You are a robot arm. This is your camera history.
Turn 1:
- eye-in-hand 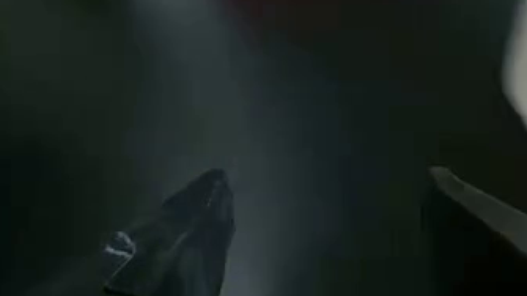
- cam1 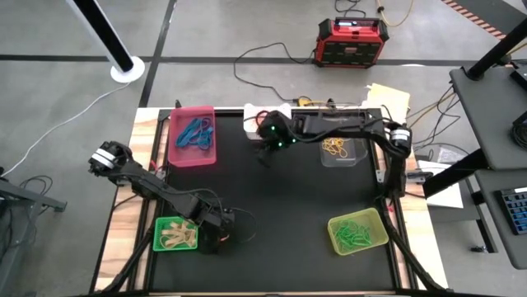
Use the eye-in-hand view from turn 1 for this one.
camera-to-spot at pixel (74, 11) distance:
0.298 meters.
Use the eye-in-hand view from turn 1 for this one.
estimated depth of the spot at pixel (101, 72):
0.283 meters.
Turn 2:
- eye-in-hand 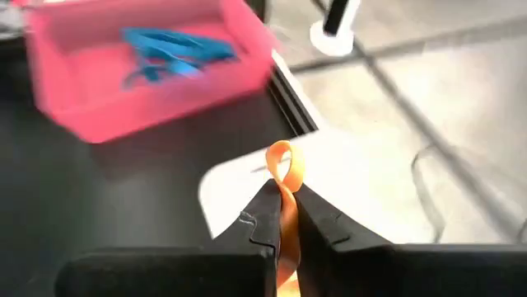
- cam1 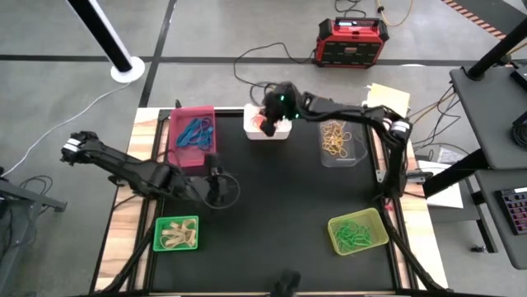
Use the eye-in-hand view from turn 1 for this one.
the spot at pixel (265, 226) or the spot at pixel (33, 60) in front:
The spot at pixel (265, 226).
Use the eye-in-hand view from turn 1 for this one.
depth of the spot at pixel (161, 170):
0.260 meters.
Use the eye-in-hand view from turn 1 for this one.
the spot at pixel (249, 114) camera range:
0.258 meters.
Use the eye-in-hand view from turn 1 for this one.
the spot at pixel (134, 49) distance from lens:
0.283 meters.
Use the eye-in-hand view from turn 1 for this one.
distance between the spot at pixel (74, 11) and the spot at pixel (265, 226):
0.170 meters.
